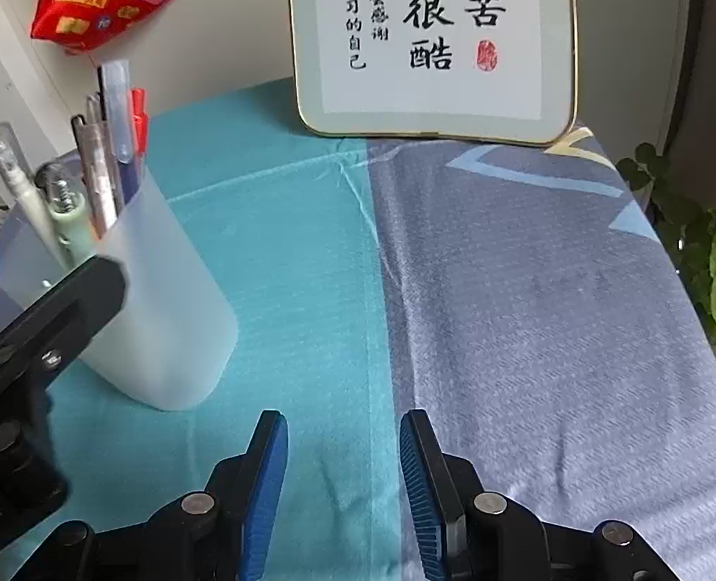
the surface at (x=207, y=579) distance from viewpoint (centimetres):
5.7
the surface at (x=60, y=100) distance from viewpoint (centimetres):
58.4
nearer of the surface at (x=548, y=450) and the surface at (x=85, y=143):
surface at (x=85, y=143)
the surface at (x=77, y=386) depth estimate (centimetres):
20.6
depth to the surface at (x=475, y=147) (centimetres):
26.1
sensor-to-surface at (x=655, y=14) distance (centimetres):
44.9
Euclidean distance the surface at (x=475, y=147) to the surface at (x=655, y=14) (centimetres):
55.4
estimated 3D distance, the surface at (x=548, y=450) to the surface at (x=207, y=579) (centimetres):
13.0
